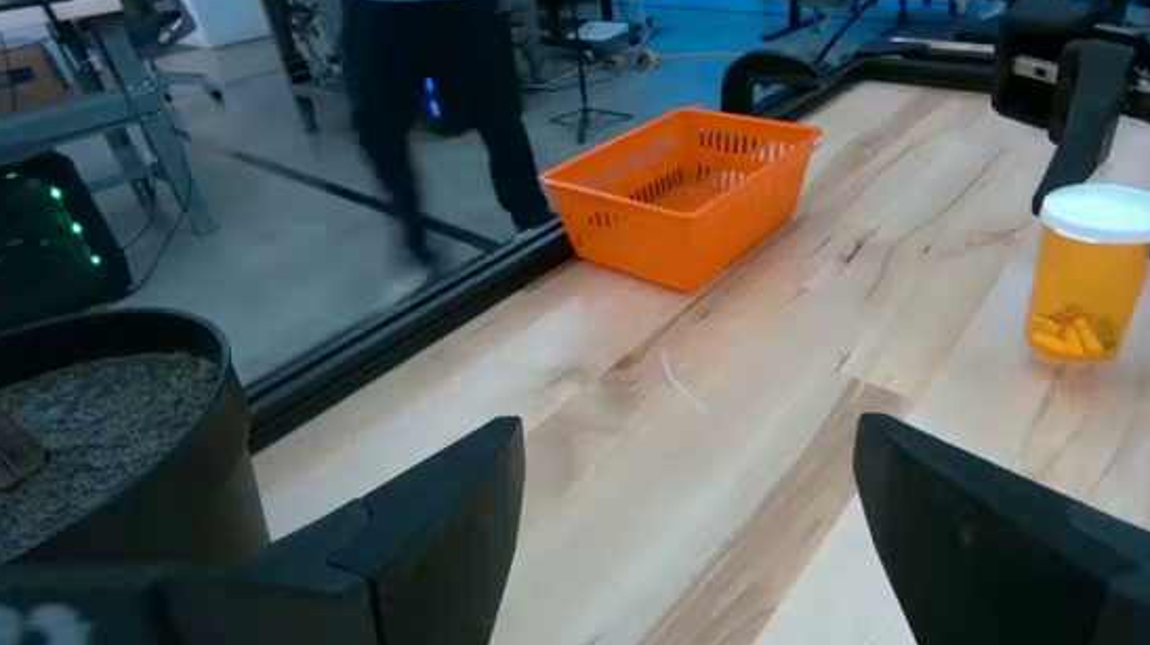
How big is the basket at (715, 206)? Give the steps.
Physical span ≈ 16.5 cm
Opposite edges: (577, 250), (817, 138)
Span in pixels = sqrt((817 - 577)^2 + (250 - 138)^2) = 265 px
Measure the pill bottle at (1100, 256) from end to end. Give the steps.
Physical span ≈ 7.7 cm
Opposite edges: (1083, 359), (1112, 185)
Span in pixels = sqrt((1112 - 1083)^2 + (359 - 185)^2) = 176 px
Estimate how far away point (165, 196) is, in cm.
277.4
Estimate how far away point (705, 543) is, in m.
0.247
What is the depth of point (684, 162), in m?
0.493
